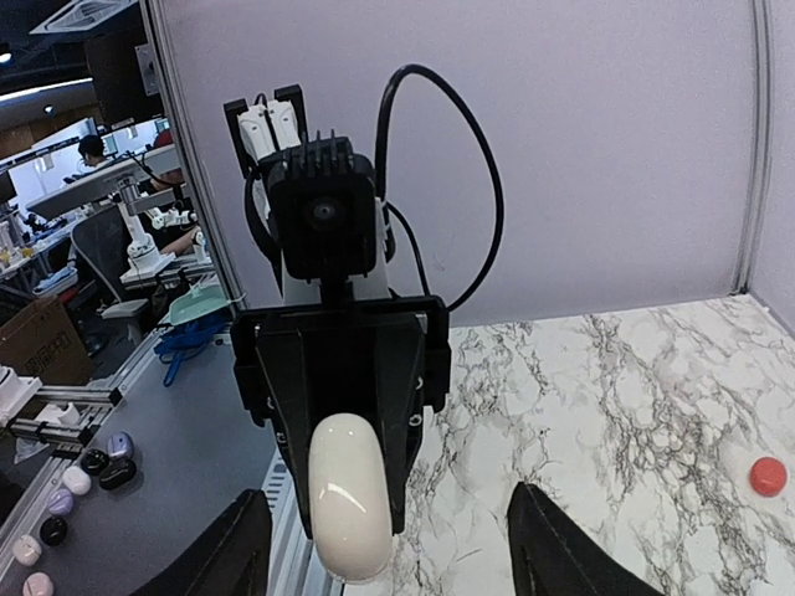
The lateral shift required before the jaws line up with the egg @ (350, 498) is 1 cm to the left.
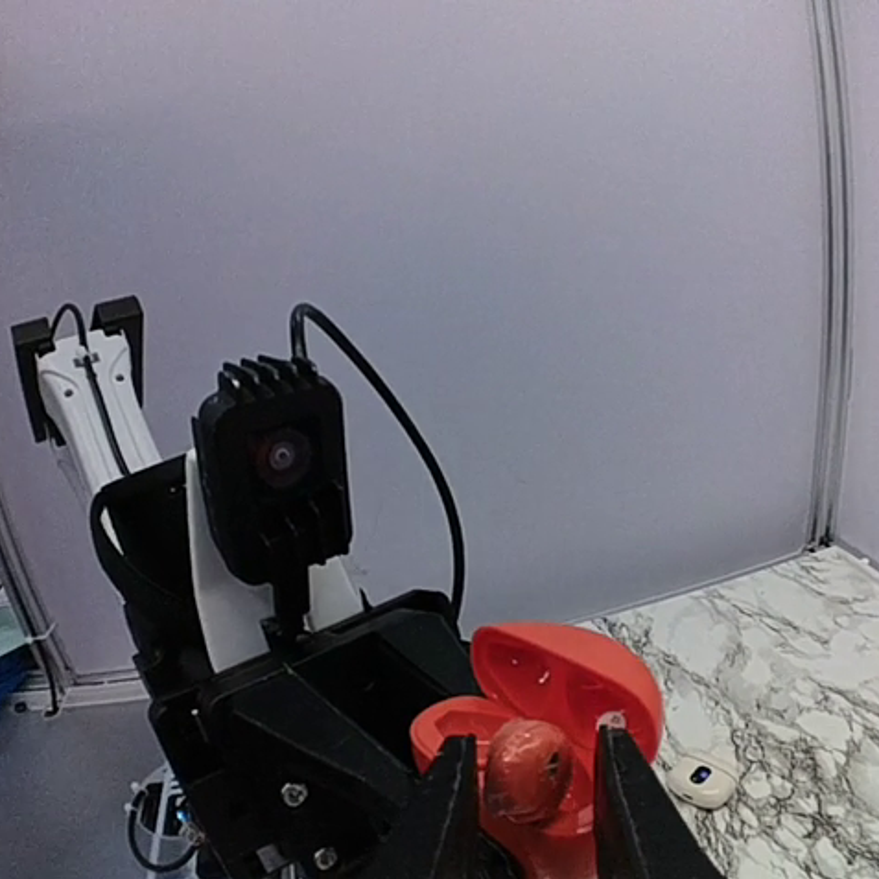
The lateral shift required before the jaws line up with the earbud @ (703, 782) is 13 cm to the right.
